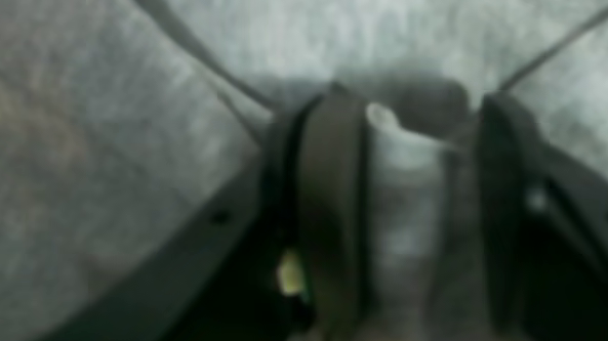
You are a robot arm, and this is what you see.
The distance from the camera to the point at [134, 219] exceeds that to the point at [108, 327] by 67 mm.
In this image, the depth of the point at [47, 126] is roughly 141 mm.
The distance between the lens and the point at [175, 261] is 79 mm.
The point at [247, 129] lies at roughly 121 mm from the camera.
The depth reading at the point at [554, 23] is 112 mm.
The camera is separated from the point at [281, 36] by 126 mm.
